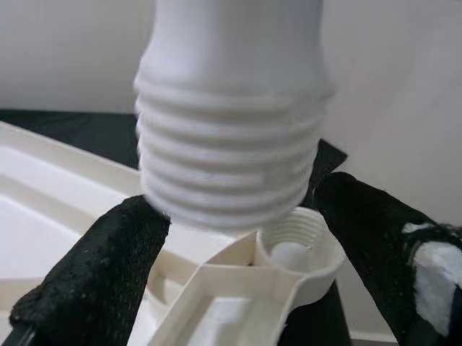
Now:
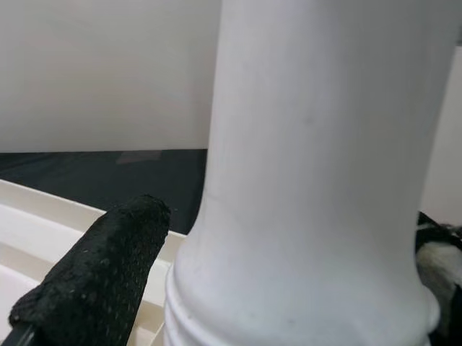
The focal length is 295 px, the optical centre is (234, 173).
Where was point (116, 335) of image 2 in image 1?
on the gripper
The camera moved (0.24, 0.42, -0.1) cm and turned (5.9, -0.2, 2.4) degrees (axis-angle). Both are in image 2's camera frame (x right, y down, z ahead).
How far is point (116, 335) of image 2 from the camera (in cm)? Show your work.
In image 1: it moves with the camera, so can't triangulate
Estimated depth ≈ 6.2 cm
